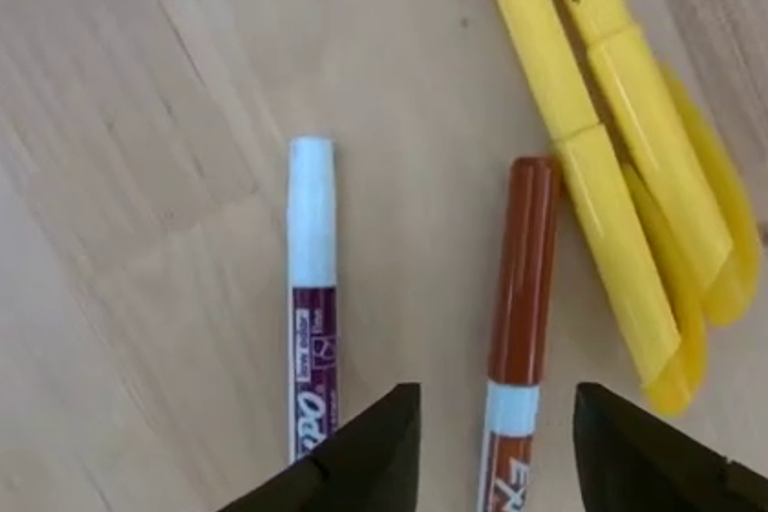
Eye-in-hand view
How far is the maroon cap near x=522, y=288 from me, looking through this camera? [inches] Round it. Approximately 5in
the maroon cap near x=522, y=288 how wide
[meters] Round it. Approximately 0.01m
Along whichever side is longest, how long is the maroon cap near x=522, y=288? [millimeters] Approximately 45mm
